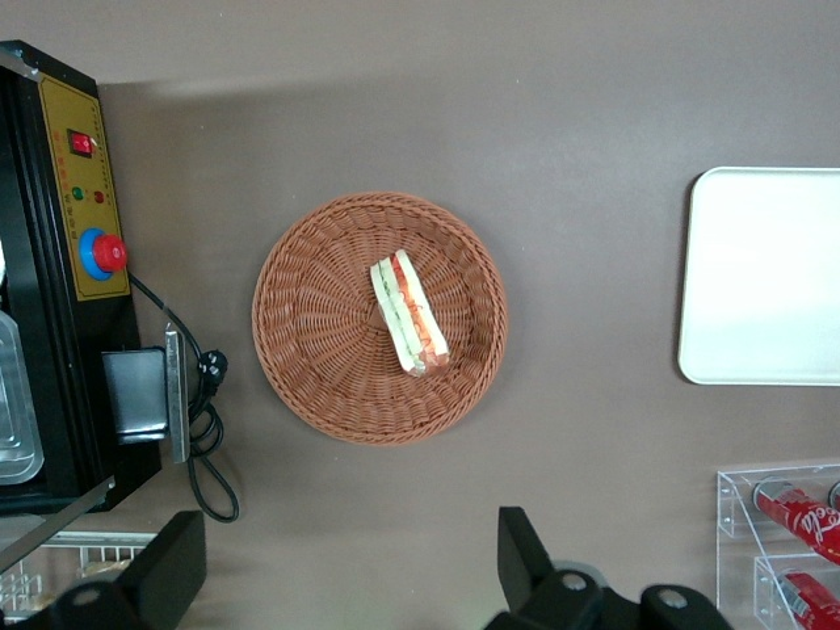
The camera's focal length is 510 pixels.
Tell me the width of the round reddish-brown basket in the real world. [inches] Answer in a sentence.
The estimated width of the round reddish-brown basket is 11.4 inches.
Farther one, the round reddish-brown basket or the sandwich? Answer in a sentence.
Of the round reddish-brown basket and the sandwich, the one sitting further away is the round reddish-brown basket.
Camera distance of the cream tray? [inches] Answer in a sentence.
The cream tray appears at a camera distance of 24.4 inches.
